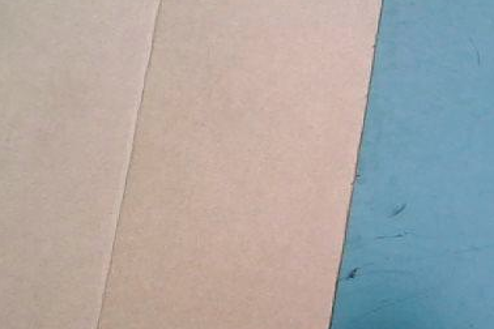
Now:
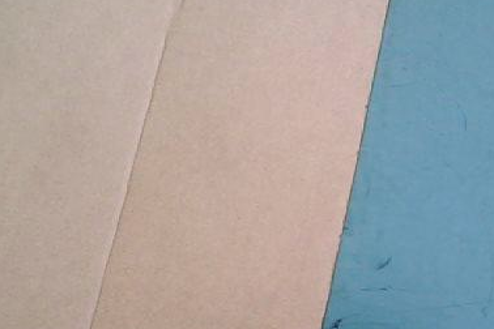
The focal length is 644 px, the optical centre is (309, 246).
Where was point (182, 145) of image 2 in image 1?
[185, 98]
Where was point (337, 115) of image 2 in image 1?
[344, 57]
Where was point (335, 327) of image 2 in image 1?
[351, 276]
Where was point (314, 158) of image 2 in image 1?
[321, 104]
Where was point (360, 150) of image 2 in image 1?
[369, 93]
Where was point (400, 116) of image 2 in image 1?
[410, 55]
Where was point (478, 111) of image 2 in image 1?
[492, 44]
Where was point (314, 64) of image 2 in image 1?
[317, 5]
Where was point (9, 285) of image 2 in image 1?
[21, 249]
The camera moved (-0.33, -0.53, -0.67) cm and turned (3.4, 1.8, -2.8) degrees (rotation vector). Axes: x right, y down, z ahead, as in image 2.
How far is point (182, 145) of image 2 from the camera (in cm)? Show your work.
Match in image 1: (185, 98)
Lens distortion: small
Without the rotation = (185, 98) rotated by (-3.4, -1.8, 2.8) degrees = (172, 131)
Disparity in y = 131 - 145 = -14 px
Pixels from centre = 131 - 246 = -115 px
Depth = (focal length * move down - pixels from centre * move ahead) / disparity = (644 * (-0.53) - (-115) * (-0.67)) / (-14) = (-341.32 - 77.05) / (-14) = -418.37 / (-14) = 29.9 cm
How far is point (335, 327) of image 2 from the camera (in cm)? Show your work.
Match in image 1: (351, 276)
Lens distortion: small
Without the rotation = (351, 276) rotated by (-3.4, -1.8, 2.8) degrees = (328, 316)
Disparity in y = 316 - 327 = -11 px
Pixels from centre = 316 - 246 = 70 px
Depth = (focal length * move down - pixels from centre * move ahead) / disparity = (644 * (-0.53) - 70 * (-0.67)) / (-11) = (-341.32 - (-46.9)) / (-11) = -294.42 / (-11) = 26.8 cm
